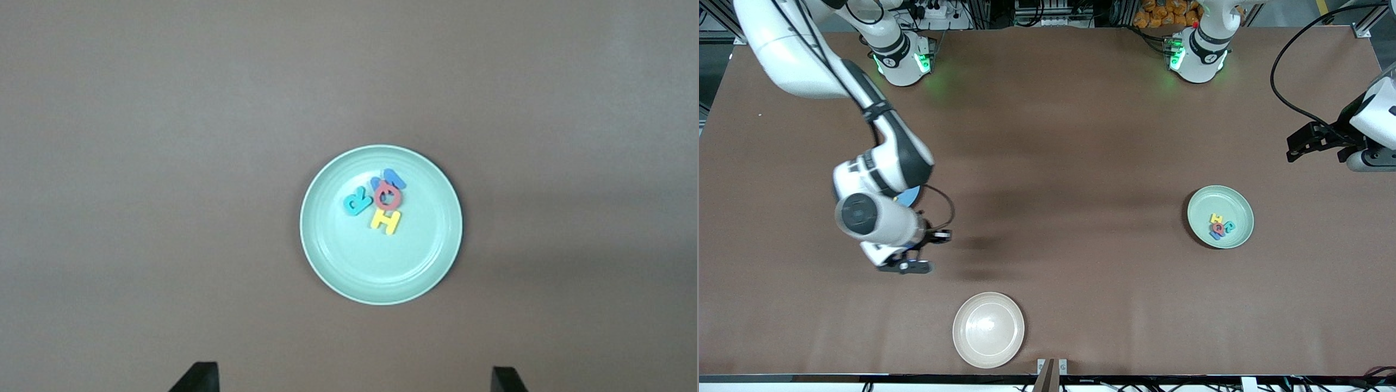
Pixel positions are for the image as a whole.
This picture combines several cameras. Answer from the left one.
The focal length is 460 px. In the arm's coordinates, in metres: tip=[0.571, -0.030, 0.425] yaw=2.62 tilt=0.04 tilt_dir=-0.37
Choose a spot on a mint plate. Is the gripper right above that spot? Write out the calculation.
Mint plate: at (418, 258)
Where the gripper would land: (391, 231)
Gap right in the image ≈ 0.033 m
Gap up in the image ≈ -0.034 m
Image right, in the arm's axes = (cos(yaw), sin(yaw)) = (cos(2.62), sin(2.62)) = (-0.867, 0.498)
Image up, in the arm's axes = (-sin(yaw), cos(yaw)) = (-0.498, -0.867)
Move = gap right · image right + gap up · image up = 0.033 · (-0.867, 0.498) + (-0.034) · (-0.498, -0.867) = (-0.012, 0.046) m
Target = tip + move = (0.571, -0.030) + (-0.012, 0.046) = (0.559, 0.016) m
Length of the move = √((-0.012)² + 0.046²) = 0.048 m
Lined up (within 0.02 m)? 0.048 ≥ 0.02, so no
